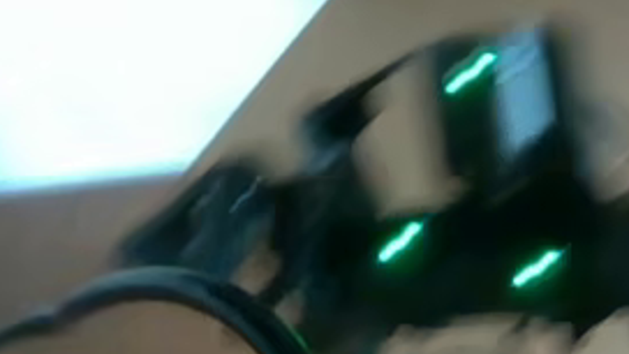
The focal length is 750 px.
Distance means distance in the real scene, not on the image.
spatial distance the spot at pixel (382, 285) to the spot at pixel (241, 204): 7.2 cm.
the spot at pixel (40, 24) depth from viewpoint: 66.9 cm.
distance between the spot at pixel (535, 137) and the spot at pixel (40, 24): 51.1 cm.
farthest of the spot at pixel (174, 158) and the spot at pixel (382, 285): The spot at pixel (174, 158).
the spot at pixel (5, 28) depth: 64.4 cm.
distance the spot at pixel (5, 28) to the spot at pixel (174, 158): 44.6 cm.
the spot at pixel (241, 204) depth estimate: 33.7 cm.
